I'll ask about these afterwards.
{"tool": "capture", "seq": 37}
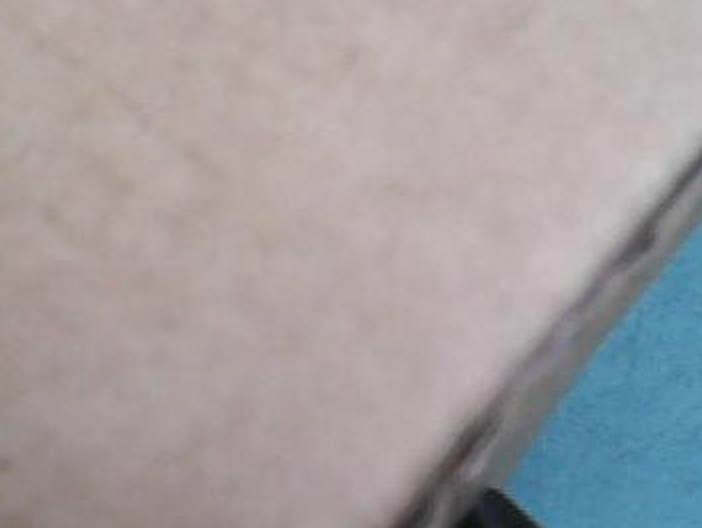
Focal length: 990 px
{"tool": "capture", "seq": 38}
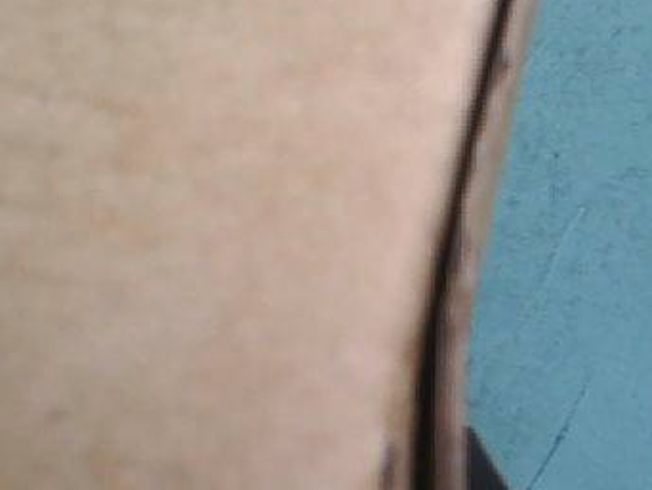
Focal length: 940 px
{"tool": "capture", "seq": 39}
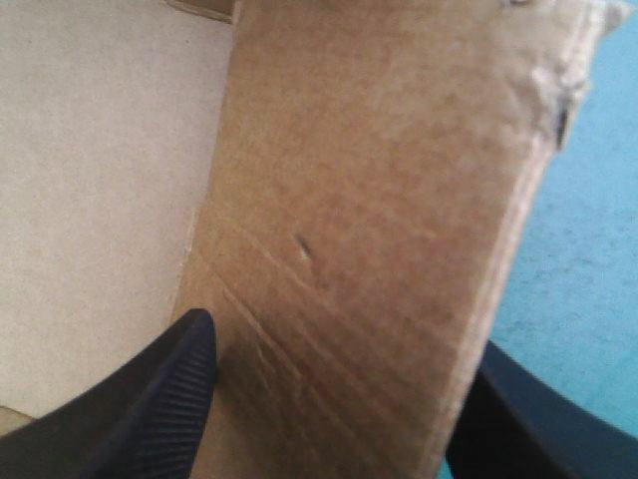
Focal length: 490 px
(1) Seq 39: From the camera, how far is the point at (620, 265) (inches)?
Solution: Around 6.7 inches.
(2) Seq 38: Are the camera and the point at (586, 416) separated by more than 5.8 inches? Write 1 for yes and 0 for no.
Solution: 1
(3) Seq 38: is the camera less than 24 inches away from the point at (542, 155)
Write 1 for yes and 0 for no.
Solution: 1
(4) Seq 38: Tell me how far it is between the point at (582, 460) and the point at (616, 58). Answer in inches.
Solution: Around 4.9 inches.
